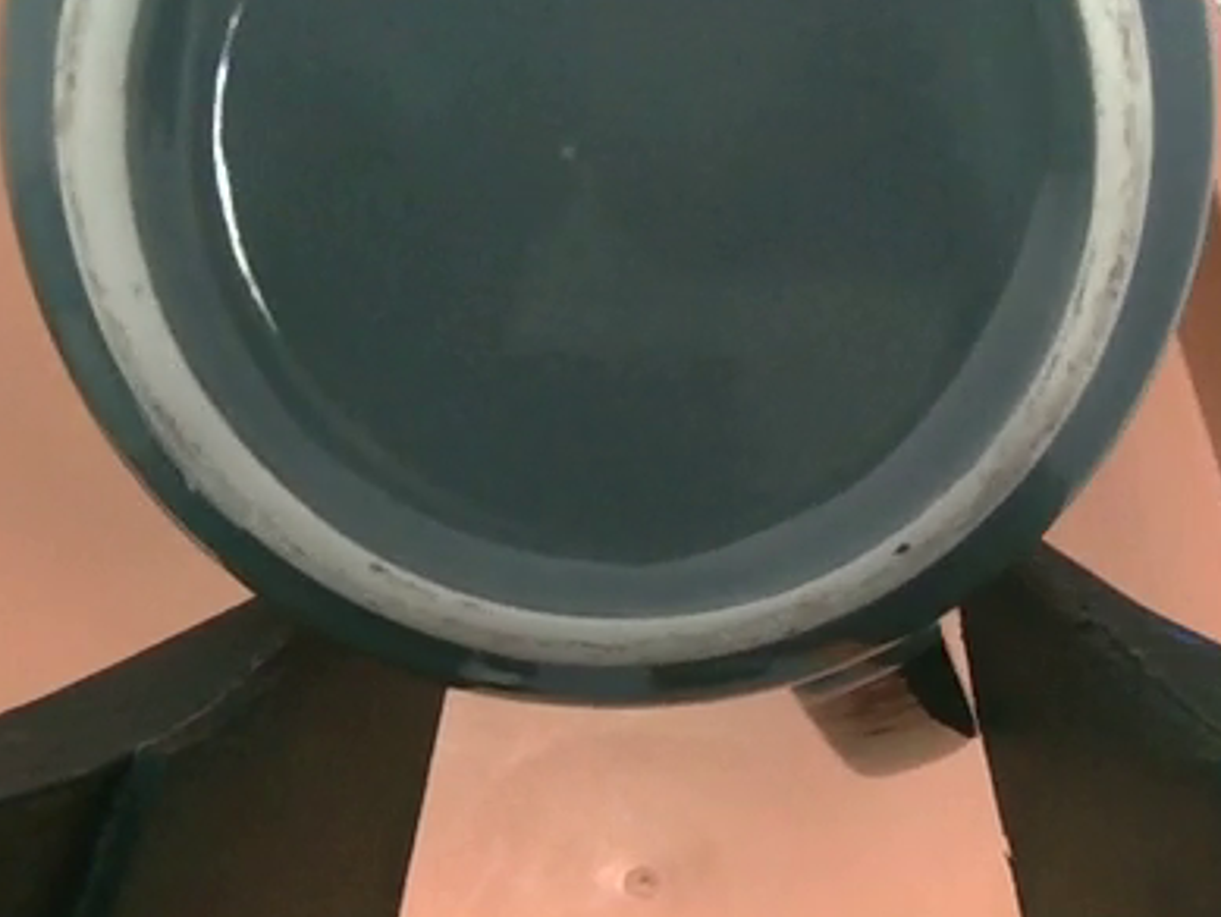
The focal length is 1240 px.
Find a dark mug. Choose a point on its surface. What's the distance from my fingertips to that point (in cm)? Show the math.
Where the fingertips would meet: pixel (704, 540), depth ≈ 14.9 cm
Dark mug: pixel (610, 120), depth ≈ 8.9 cm
Ahead = object depth - fingertip depth = 8.9 - 14.9 = -6.0 cm
Right of the fingertips ≈ -0.6 cm
Down from the fingertips ≈ -3.7 cm
Distance = sqrt(ahead^2 + right^2 + down^2) = sqrt((-6.0)^2 + (-0.6)^2 + (-3.7)^2) = 7.1 cm
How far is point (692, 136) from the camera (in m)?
0.089
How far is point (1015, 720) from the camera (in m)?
0.122
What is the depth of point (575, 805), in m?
0.191
